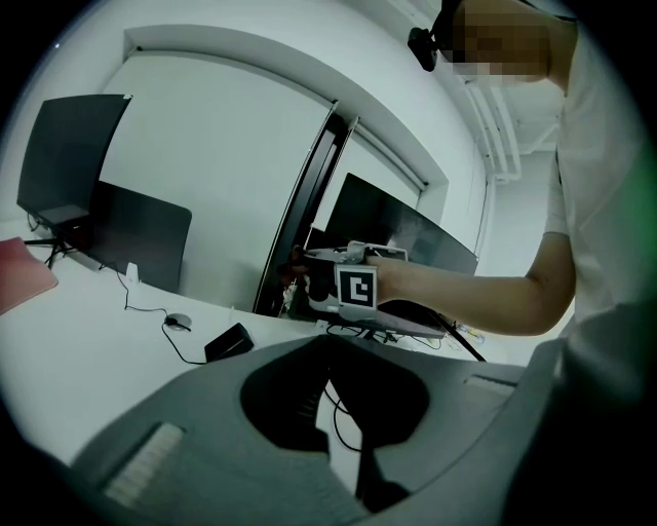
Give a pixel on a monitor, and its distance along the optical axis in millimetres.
(x=395, y=222), 375 millimetres
